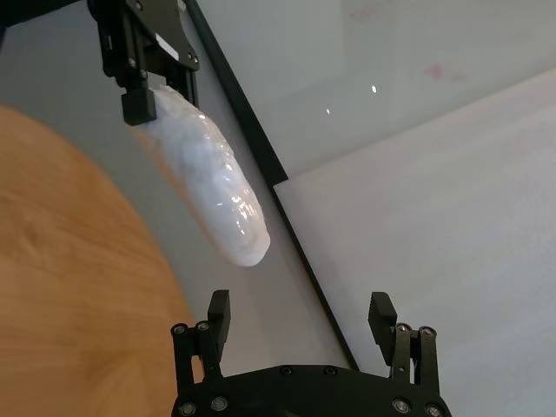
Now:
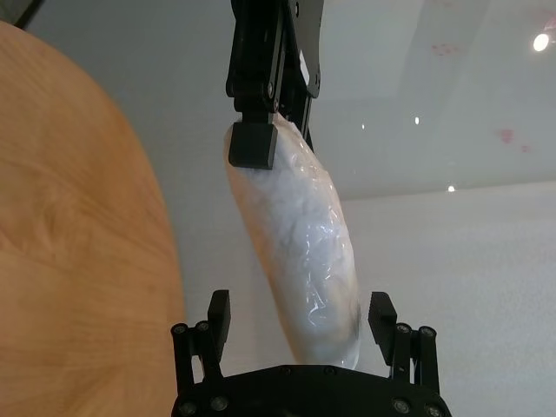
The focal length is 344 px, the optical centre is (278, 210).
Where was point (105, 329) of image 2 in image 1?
[108, 321]
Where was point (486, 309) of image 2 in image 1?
[451, 223]
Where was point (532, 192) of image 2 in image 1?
[467, 112]
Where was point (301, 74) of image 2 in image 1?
[166, 51]
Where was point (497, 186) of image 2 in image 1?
[435, 117]
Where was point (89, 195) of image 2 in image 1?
[61, 214]
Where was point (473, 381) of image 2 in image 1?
[455, 287]
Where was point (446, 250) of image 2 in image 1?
[404, 185]
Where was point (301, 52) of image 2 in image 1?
[158, 35]
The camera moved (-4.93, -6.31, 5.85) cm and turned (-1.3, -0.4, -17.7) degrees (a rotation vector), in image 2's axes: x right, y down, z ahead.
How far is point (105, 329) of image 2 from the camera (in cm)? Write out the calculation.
Match in image 1: (108, 321)
Lens distortion: small
With the camera's turn undone = (108, 321) rotated by (1.3, 0.4, 17.7) degrees = (88, 256)
Disparity in y = 256 − 329 = -73 px
Pixels from centre = 256 − 210 = 46 px
Depth = (focal length × move down − pixels from centre × move ahead) / disparity = (344 × (-6.31) − 46 × 5.85) / (-73) = (-2170.64 − 269.1) / (-73) = -2439.74 / (-73) = 33.4 cm
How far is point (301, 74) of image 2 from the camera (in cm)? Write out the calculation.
Match in image 1: (166, 51)
Lens distortion: small
With the camera's turn undone = (166, 51) rotated by (1.3, 0.4, 17.7) degrees = (223, 15)
Disparity in x = 223 − 301 = -78 px
Pixels from centre = 223 − 278 = -55 px
Depth = (focal length × move right − pixels from centre × move ahead) / disparity = (344 × (-4.93) − (-55) × 5.85) / (-78) = (-1695.92 − (-321.75)) / (-78) = -1374.17 / (-78) = 17.6 cm
